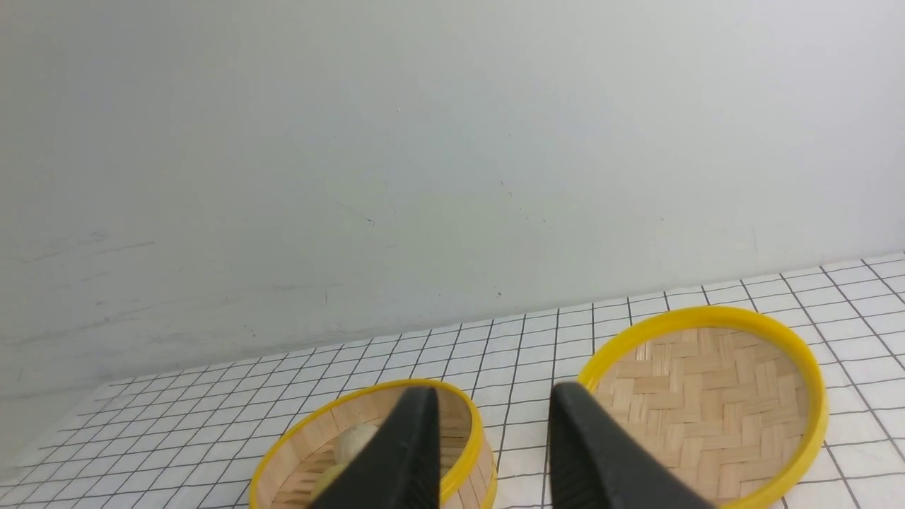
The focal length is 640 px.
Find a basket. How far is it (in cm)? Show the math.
Location: (705, 379)
Edge pixels: (643, 321), (806, 469)
Size in pixels = sqrt((806 - 643)**2 + (469 - 321)**2) = 220 px
True size ~ 20.4 cm
Distance = focal length * true size / size in pixels = 640 * 20.4 / 220 = 59.3 cm
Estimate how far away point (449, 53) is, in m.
0.776
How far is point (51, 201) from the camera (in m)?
1.003
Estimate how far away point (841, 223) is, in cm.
79.0
